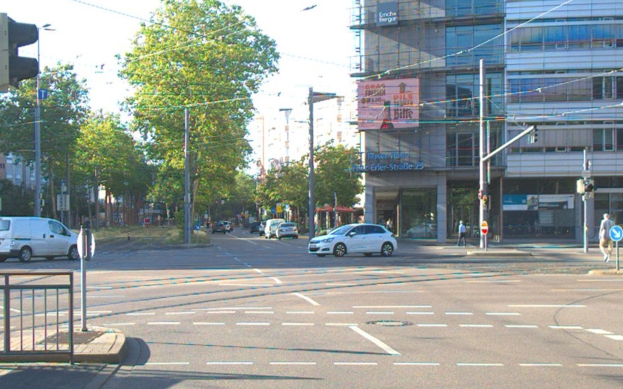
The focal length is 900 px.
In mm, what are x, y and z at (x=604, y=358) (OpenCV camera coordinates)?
(3428, 1834, 10695)

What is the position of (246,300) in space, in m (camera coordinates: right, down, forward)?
(-1.33, 2.07, 18.53)

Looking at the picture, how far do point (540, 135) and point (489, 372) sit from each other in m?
53.4

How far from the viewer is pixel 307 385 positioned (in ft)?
28.4

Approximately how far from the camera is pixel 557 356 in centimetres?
1079

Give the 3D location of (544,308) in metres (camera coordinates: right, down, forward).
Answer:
(4.25, 1.99, 16.62)

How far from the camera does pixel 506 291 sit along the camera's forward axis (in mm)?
20251

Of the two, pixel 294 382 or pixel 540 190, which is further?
pixel 540 190

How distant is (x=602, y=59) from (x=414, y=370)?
5506 cm

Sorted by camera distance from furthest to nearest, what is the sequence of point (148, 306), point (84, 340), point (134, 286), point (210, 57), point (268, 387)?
point (210, 57) → point (134, 286) → point (148, 306) → point (84, 340) → point (268, 387)

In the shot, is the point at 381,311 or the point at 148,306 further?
the point at 148,306

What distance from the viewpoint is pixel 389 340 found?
12.0 meters

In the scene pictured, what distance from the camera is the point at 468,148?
202 feet

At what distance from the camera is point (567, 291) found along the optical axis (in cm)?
2006

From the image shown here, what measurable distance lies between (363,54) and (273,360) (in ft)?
182

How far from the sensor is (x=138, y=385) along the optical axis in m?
8.60

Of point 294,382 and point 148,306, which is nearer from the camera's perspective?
point 294,382

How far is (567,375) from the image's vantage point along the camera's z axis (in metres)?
9.52

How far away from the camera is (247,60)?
6612 centimetres

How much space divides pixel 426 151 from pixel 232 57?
16.5 metres

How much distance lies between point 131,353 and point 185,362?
942 mm

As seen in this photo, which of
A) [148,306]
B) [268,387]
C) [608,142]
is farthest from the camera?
[608,142]

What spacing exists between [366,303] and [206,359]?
24.7 ft
